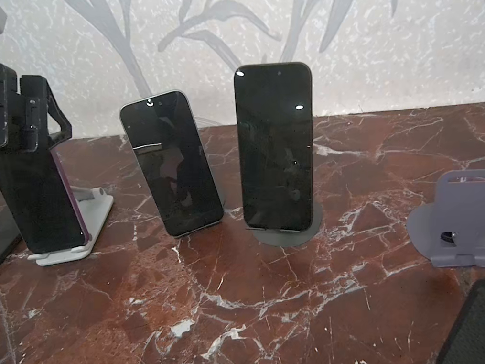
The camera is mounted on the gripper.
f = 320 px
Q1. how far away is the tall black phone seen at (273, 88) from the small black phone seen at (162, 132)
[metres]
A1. 0.135 meters

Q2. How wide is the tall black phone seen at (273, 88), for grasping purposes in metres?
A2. 0.069 meters

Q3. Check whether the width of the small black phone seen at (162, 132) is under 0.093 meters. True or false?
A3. true

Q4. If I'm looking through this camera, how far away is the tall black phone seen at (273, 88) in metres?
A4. 0.286 meters

